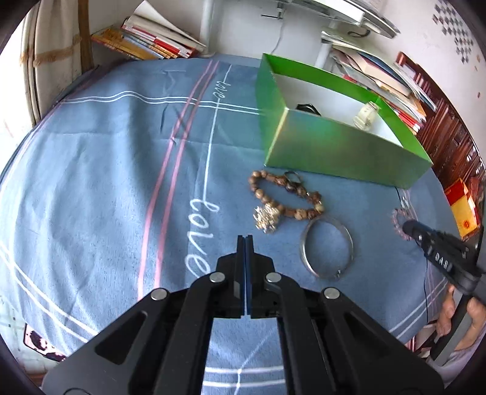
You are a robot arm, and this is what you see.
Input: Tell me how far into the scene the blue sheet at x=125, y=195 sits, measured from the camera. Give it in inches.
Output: The z-distance from the camera to the blue sheet at x=125, y=195 is 5.9 in.
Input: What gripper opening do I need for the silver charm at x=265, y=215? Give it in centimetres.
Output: The width across the silver charm at x=265, y=215 works out to 2.2 cm.
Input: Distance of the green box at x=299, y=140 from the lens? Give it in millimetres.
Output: The depth of the green box at x=299, y=140 is 164 mm.
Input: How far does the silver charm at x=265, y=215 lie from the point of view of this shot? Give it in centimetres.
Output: Relative to the camera, the silver charm at x=265, y=215 sits at a depth of 15.8 cm.
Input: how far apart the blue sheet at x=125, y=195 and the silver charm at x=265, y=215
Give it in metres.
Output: The blue sheet at x=125, y=195 and the silver charm at x=265, y=215 are 0.130 m apart.
